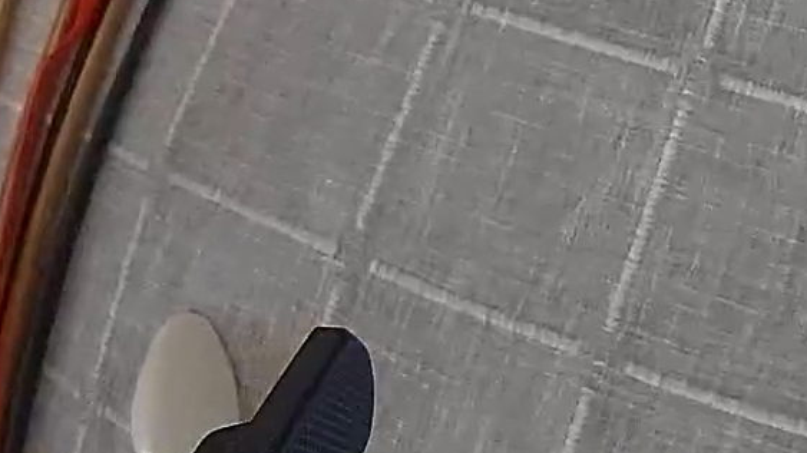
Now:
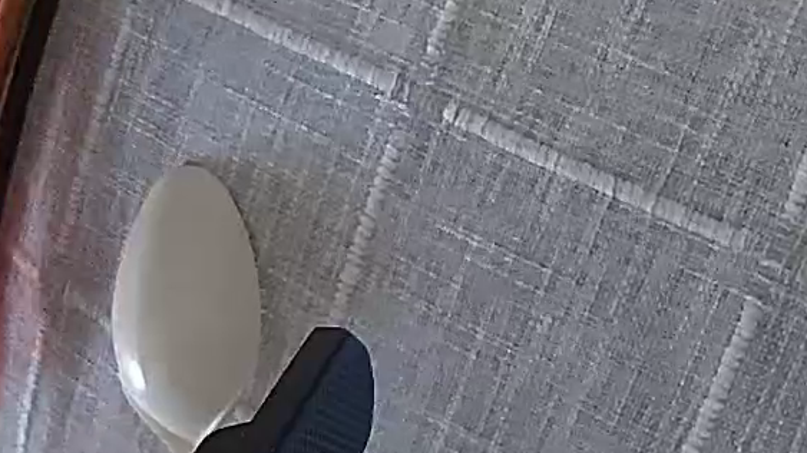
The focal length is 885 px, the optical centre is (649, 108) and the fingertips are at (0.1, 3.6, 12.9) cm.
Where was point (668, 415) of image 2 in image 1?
out of view
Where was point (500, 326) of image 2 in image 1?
[414, 417]
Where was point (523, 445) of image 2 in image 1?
out of view
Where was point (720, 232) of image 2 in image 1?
[561, 343]
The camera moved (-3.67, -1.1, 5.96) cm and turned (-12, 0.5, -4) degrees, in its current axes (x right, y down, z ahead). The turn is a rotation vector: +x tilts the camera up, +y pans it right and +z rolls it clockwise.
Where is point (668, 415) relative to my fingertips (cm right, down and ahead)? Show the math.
Same point in image 1: out of view, so can't triangulate
Estimated depth ≈ 14.7 cm
Right of the camera ≈ 0.3 cm
Down from the camera ≈ 5.3 cm
From the fingertips = (right, down, depth) − fingertips = (0.3, 5.3, 14.7) − (0.1, 3.6, 12.9) = (0.2, 1.7, 1.8) cm
Between the fingers? no
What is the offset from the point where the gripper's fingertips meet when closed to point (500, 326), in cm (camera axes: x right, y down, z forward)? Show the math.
Same point in image 1: (414, 417)
Lens distortion: too large to triangulate
Estimated depth ≈ 15.2 cm
Right of the camera ≈ -2.6 cm
Down from the camera ≈ 3.9 cm
From the fingertips = (right, down, depth) − fingertips = (-2.6, 3.9, 15.2) − (0.1, 3.6, 12.9) = (-2.7, 0.3, 2.3) cm
Between the fingers? no
